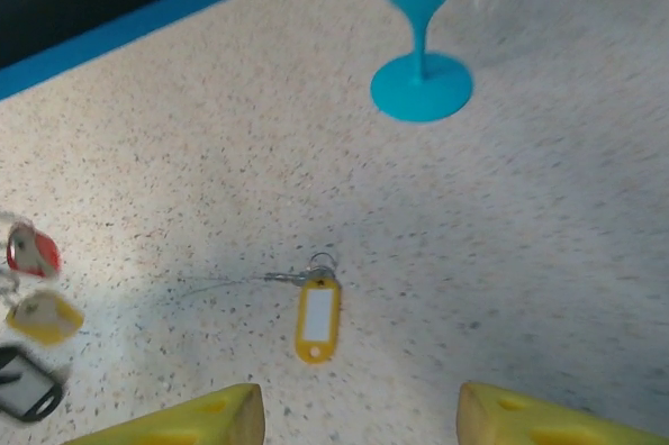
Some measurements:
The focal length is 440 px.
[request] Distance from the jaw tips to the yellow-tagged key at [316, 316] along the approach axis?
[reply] approximately 13.1 centimetres
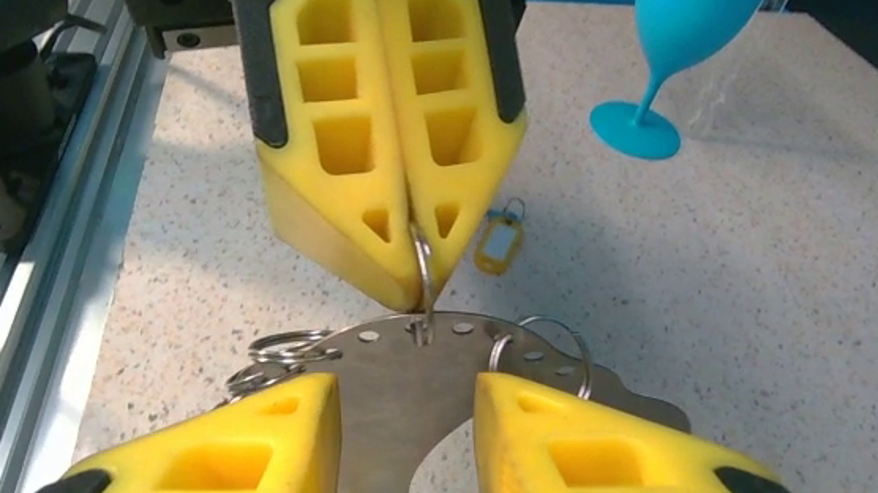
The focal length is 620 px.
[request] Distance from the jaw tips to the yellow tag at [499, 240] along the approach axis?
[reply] approximately 27.1 centimetres
